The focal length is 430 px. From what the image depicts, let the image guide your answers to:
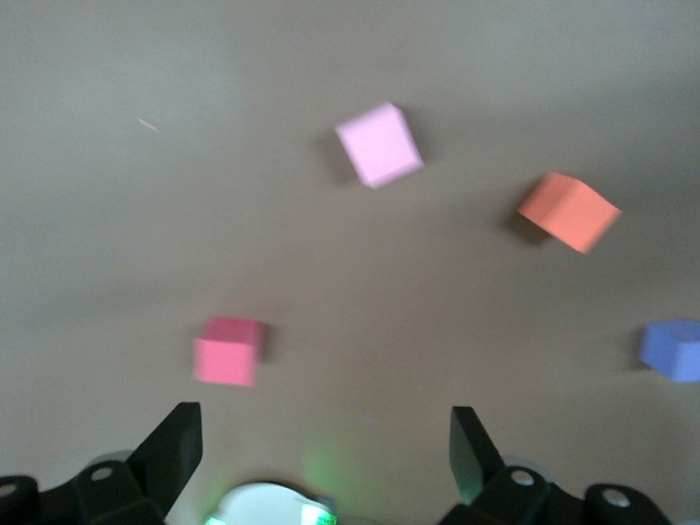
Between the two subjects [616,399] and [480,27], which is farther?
[616,399]

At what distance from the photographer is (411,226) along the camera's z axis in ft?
1.699

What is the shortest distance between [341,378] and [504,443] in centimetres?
28.5

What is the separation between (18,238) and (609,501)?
2.009 ft

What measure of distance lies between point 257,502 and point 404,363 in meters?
0.316

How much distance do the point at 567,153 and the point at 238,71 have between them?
0.382 meters

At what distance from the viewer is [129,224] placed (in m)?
0.498

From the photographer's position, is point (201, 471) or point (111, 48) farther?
point (201, 471)

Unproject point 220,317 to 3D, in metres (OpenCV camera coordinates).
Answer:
(-0.173, 0.066, 0.550)

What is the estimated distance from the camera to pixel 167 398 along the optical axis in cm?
59.3

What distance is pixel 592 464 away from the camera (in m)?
0.684

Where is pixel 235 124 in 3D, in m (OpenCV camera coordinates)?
(-0.129, -0.157, 0.463)

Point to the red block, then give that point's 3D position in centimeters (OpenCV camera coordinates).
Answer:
[229,350], at (-14.9, 10.0, 50.7)

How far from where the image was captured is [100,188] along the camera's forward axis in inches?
18.90

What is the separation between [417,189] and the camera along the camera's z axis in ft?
1.645

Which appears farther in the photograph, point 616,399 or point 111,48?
point 616,399

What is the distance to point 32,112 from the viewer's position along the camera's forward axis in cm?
44.6

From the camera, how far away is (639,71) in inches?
18.31
